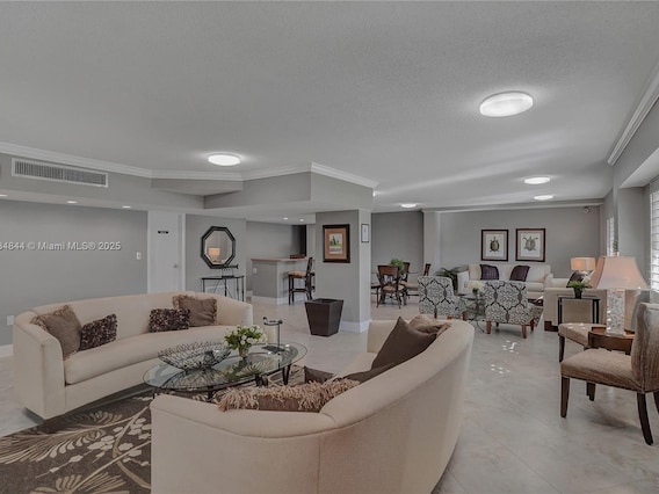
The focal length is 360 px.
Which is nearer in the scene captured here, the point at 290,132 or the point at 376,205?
the point at 290,132

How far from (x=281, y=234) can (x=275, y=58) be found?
31.0 ft

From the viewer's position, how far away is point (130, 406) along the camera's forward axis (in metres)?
3.25

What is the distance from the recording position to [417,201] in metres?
8.41

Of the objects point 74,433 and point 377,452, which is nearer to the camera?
point 377,452

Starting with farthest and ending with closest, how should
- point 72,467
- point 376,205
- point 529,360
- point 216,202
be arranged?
point 376,205
point 216,202
point 529,360
point 72,467

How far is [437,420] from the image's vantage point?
1.76 m

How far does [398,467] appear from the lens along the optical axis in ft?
4.68

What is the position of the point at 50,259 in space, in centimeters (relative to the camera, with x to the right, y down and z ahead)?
(-392, 17, 520)

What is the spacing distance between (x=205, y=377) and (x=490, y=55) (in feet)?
9.53

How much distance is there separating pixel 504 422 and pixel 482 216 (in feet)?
25.6

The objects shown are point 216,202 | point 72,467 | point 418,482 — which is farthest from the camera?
point 216,202

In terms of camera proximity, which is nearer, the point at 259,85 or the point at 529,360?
the point at 259,85

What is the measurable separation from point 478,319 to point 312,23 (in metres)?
5.51

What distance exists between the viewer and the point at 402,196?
7615mm

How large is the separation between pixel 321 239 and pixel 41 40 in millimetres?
4787

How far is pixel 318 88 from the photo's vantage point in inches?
97.4

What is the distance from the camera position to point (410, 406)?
4.77 ft

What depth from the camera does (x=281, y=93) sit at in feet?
8.41

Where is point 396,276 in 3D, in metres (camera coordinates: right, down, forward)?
(1.56, 0.69, 8.25)

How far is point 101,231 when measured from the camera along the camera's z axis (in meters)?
5.70

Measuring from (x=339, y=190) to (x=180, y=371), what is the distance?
330 centimetres

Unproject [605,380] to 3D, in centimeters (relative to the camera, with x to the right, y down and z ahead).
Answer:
(211, 103, 266)
